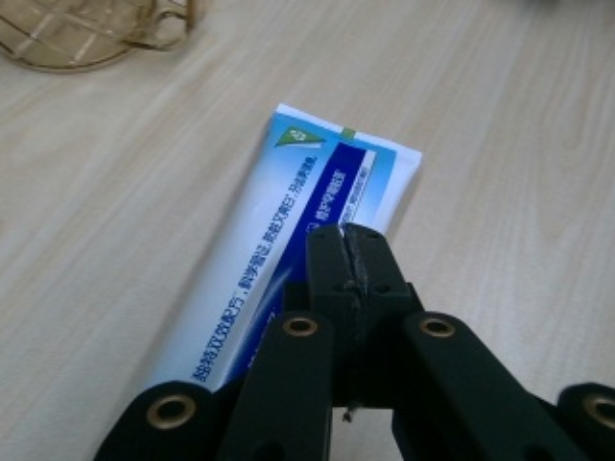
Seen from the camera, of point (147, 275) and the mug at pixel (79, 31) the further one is the mug at pixel (79, 31).
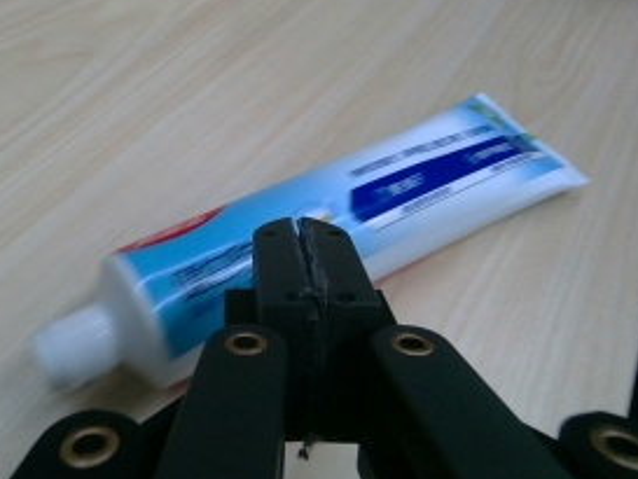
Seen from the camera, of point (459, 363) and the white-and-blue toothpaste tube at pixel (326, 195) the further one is the white-and-blue toothpaste tube at pixel (326, 195).
